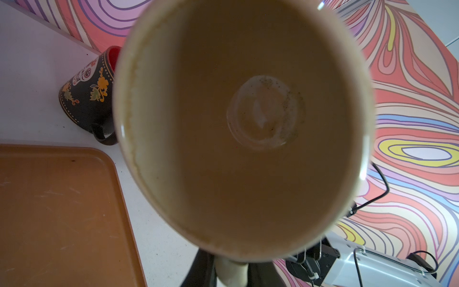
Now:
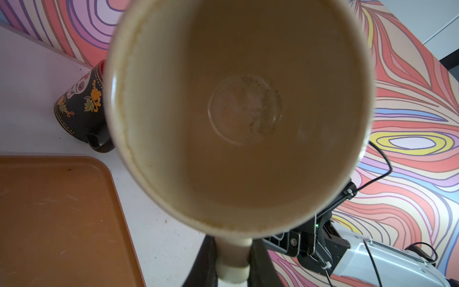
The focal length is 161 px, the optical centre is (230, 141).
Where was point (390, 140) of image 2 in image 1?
[403, 149]
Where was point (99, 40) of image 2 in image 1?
[107, 25]
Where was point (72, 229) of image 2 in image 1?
[73, 223]
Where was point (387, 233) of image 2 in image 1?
[391, 243]
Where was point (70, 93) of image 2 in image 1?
[76, 80]
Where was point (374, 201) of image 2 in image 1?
[381, 210]
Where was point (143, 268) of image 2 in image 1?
[144, 265]
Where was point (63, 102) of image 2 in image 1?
[68, 89]
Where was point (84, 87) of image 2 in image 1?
[90, 75]
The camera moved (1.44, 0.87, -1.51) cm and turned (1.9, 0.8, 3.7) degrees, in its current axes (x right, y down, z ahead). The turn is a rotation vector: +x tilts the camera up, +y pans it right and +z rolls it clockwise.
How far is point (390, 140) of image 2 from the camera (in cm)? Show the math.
In image 1: (403, 149)
Lens distortion: small
Corrected for the turn = (403, 149) rotated by (-1.9, -0.8, -3.7) degrees = (399, 143)
Parallax in x = 399 − 390 = 9 px, too small to triangulate
Depth by eye ≈ 57.8 cm
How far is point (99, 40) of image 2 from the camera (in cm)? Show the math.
In image 1: (107, 25)
Lens distortion: small, but non-square pixels can throw off triangulation
Depth by eye ≈ 38.3 cm
